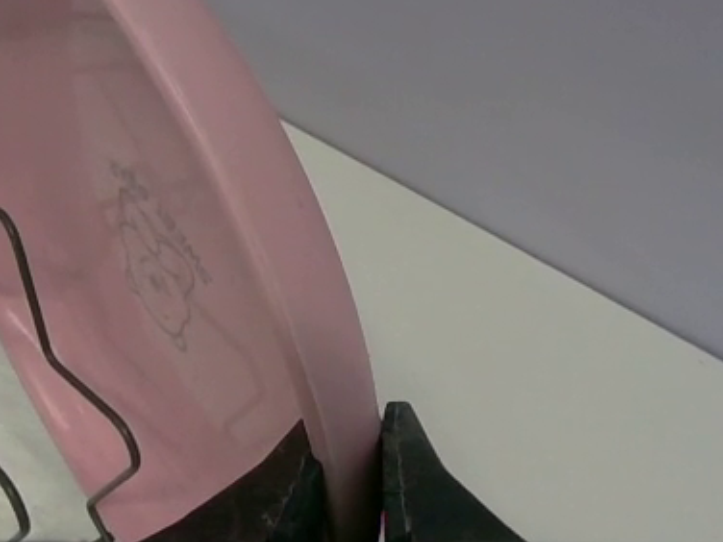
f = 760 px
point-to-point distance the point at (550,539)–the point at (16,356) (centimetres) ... 22.9
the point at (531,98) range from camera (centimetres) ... 28.5
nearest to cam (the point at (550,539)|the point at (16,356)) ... point at (16,356)
